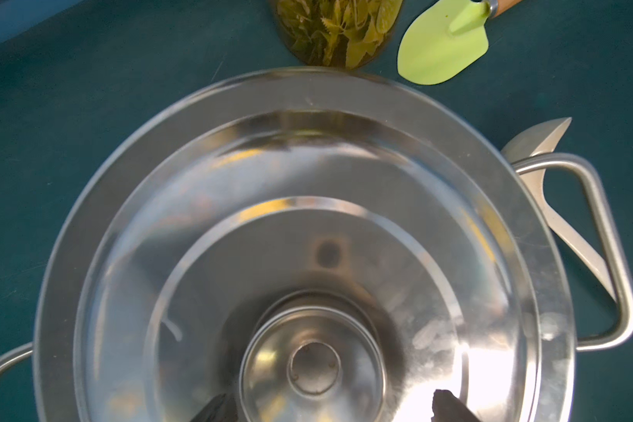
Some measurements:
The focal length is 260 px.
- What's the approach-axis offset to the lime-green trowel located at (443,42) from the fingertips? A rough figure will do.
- 0.29 meters
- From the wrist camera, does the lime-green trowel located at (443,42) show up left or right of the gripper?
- Right
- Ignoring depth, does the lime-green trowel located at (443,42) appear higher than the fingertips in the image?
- Yes
